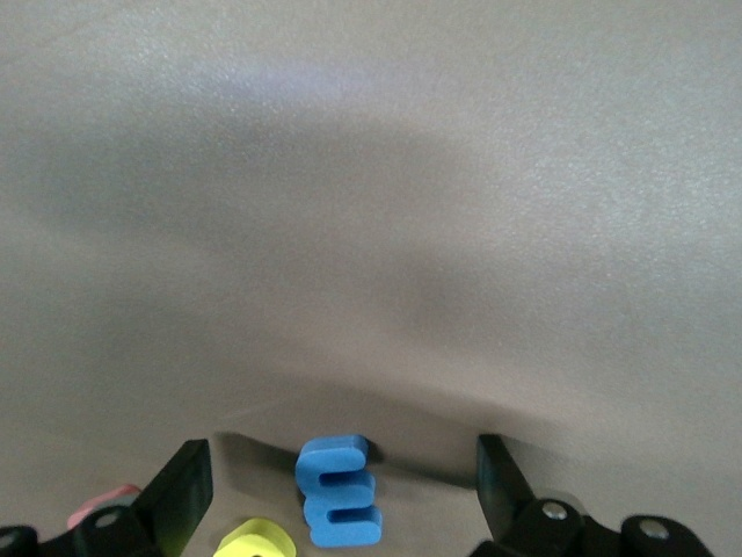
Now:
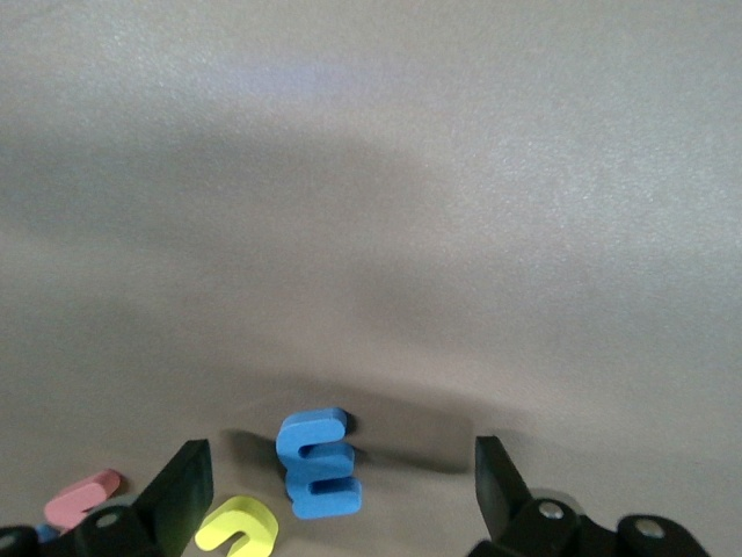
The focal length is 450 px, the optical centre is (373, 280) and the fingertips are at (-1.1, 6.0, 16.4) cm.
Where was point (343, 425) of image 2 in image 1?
[364, 454]
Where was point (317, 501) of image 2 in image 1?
[335, 530]
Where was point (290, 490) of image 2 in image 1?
[308, 517]
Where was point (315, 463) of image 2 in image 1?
[335, 492]
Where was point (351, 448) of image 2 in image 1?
[372, 476]
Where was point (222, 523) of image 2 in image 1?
[239, 547]
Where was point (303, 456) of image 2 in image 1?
[322, 484]
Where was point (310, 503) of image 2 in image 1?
[328, 531]
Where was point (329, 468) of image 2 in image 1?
[349, 497]
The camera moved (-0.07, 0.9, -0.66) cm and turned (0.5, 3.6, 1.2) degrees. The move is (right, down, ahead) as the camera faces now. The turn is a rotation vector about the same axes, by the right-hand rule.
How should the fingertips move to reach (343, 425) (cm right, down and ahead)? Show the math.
Match in image 1: (364, 454)
Lens distortion: small
With the camera's turn undone = (364, 454) rotated by (-0.5, -3.6, -1.2) degrees = (339, 460)
Shift in y = 460 - 425 = 35 px
Pixels from centre = 460 - 280 = 180 px
Depth = (focal length * move down - pixels from centre * move ahead) / shift = (450 * 0.9 - 180 * (-0.66)) / 35 = (405 - (-118.8)) / 35 = 523.8 / 35 = 15.0 cm
Right of the camera = (x - centre x) * depth / focal length = (343 - 373) * 15.0 / 450 = -1.0 cm
Down from the camera = (y - centre y) * depth / focal length = (425 - 280) * 15.0 / 450 = 4.8 cm
Offset = (right, down, depth) - fingertips = (-1.0, 4.8, 15.0) - (-1.1, 6.0, 16.4) = (0.1, -1.2, -1.4) cm
Between the fingers? maybe
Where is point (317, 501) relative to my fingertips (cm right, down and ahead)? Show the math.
Match in image 1: (335, 530)
Lens distortion: small
With the camera's turn undone = (335, 530) rotated by (-0.5, -3.6, -1.2) degrees = (311, 538)
Shift in y = 538 - 501 = 37 px
Pixels from centre = 538 - 280 = 258 px
Depth = (focal length * move down - pixels from centre * move ahead) / shift = (450 * 0.9 - 258 * (-0.66)) / 37 = (405 - (-170.28)) / 37 = 575.28 / 37 = 15.5 cm
Right of the camera = (x - centre x) * depth / focal length = (317 - 373) * 15.5 / 450 = -1.9 cm
Down from the camera = (y - centre y) * depth / focal length = (501 - 280) * 15.5 / 450 = 7.6 cm
Offset = (right, down, depth) - fingertips = (-1.9, 7.6, 15.5) - (-1.1, 6.0, 16.4) = (-0.8, 1.6, -0.9) cm
Between the fingers? maybe
